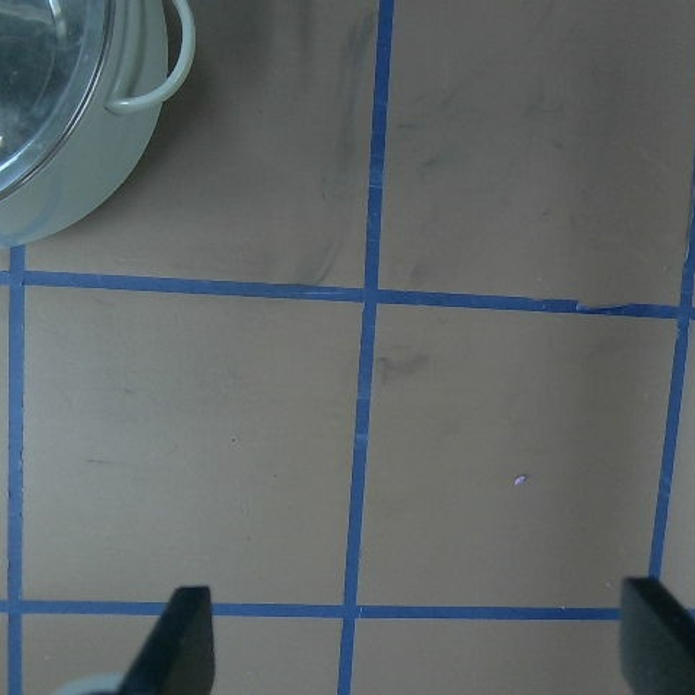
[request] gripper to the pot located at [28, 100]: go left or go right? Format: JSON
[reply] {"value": "left"}
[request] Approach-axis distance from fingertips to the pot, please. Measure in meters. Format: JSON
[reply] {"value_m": 0.239}
